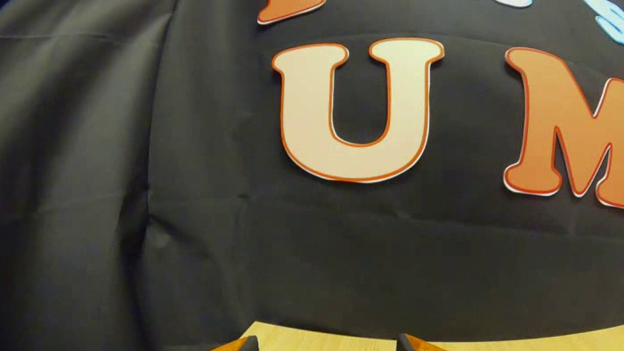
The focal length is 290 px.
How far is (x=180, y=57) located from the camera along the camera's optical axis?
564mm

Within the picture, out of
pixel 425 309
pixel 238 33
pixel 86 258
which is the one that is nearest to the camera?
pixel 86 258

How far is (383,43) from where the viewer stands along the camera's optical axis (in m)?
0.483

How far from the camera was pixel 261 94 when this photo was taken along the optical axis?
0.590m

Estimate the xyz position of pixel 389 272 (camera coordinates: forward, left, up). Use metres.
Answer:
(0.501, -0.149, -0.207)

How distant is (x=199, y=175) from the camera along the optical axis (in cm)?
56.7

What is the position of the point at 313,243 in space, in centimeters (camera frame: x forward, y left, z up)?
(54.8, -0.3, -15.2)

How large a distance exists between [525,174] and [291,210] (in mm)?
454

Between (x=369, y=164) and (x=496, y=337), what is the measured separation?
0.516 metres

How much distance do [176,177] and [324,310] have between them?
45.0cm

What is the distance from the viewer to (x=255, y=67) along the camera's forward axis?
0.595 m

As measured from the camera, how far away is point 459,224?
0.457 metres

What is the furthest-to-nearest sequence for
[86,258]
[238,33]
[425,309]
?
[238,33] → [425,309] → [86,258]

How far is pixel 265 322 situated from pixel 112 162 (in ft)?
1.740

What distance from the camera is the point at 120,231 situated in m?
0.444

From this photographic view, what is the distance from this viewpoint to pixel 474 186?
446 mm

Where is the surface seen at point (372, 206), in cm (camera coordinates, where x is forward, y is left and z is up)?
(50.9, -11.1, -6.2)

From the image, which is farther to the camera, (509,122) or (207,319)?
(207,319)

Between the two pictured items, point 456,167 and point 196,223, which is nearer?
point 456,167

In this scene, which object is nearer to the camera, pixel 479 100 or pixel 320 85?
pixel 479 100

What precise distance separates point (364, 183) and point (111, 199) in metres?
0.477

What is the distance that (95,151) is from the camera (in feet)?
1.394

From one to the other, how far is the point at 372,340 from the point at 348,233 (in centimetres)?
28.2
